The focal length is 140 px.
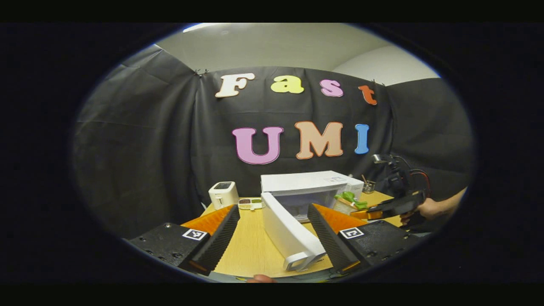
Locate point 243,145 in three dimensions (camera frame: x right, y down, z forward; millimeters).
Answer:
(-165, -72, 780)

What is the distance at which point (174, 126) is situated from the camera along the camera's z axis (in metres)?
0.631

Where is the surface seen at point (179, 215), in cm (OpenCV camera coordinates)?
(-56.6, 41.8, 61.8)

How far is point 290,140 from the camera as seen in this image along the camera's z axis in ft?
2.570

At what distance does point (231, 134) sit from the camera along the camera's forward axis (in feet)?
2.526

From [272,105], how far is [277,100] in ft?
0.138

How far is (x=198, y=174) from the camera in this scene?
2.528 ft

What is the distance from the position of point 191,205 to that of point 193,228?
878 mm

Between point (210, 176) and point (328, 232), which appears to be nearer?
point (328, 232)

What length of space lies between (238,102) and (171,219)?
2.918ft

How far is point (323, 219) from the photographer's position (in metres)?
0.099

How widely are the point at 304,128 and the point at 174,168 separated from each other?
80.7 cm

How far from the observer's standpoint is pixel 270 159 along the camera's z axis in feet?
2.645

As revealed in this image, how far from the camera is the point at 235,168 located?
2.632ft

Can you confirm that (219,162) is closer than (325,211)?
No

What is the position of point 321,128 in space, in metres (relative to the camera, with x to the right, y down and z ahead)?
(0.301, -0.190, 0.760)

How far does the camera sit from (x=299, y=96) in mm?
748

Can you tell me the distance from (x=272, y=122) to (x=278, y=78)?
333mm

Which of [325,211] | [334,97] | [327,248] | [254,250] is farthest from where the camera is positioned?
[334,97]

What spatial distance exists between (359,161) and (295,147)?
489 millimetres

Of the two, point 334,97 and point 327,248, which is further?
point 334,97

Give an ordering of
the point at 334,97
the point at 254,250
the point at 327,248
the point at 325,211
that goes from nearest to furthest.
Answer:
1. the point at 327,248
2. the point at 325,211
3. the point at 254,250
4. the point at 334,97

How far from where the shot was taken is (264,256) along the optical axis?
34.4 cm
